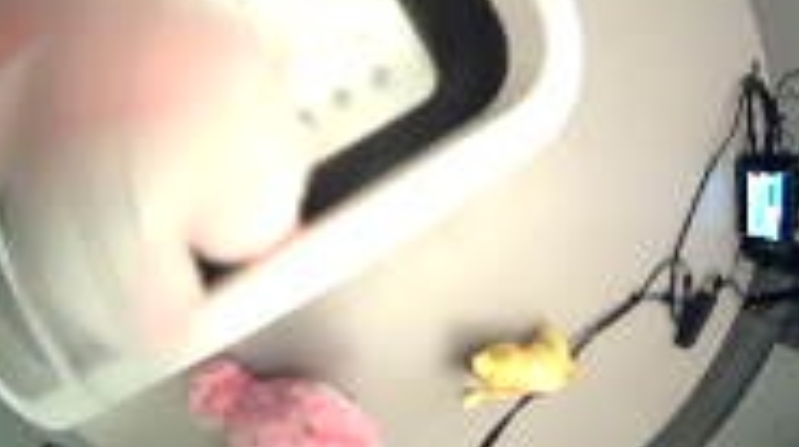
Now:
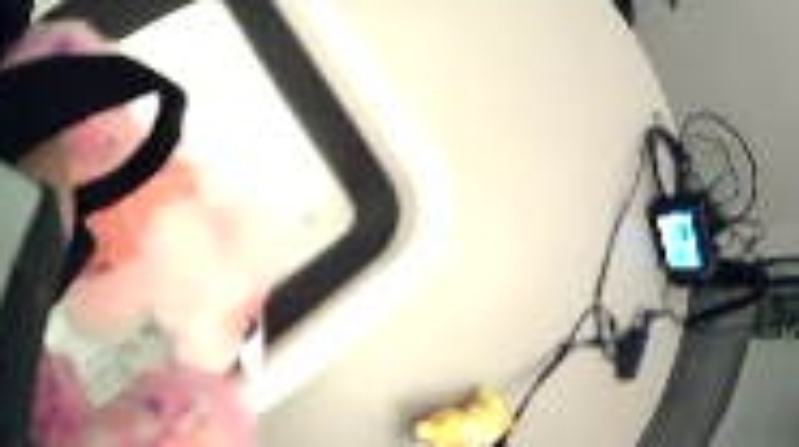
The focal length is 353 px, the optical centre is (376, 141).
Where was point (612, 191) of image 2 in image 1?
[711, 130]
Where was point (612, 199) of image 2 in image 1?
[710, 139]
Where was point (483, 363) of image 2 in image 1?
[551, 298]
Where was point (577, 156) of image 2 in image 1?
[680, 80]
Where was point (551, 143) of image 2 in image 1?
[656, 57]
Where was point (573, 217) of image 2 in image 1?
[669, 146]
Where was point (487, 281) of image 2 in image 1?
[574, 198]
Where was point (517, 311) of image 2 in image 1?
[599, 241]
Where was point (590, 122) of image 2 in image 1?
[694, 47]
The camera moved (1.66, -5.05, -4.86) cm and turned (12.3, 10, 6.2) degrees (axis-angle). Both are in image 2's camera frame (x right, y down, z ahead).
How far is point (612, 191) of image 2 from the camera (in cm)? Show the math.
In image 1: (711, 130)
Lens distortion: too large to triangulate
Estimated depth ≈ 40.4 cm
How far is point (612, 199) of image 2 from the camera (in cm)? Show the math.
In image 1: (710, 139)
Lens distortion: too large to triangulate
Estimated depth ≈ 40.1 cm
